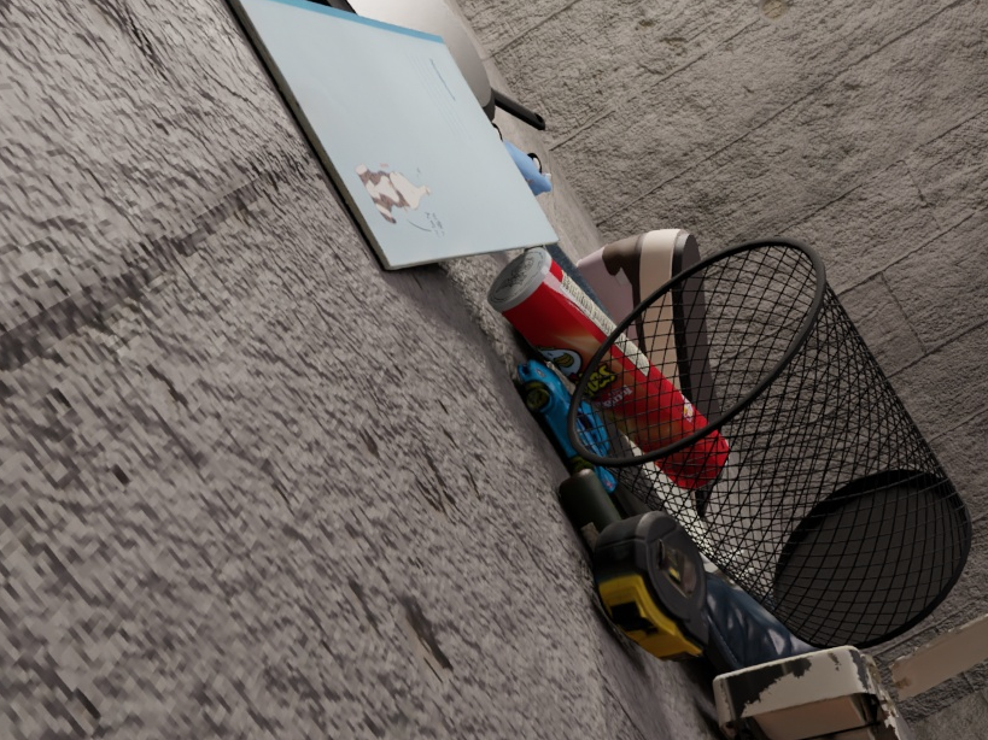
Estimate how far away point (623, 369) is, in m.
0.753
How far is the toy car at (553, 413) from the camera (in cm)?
74.1
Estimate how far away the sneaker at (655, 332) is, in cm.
101.7
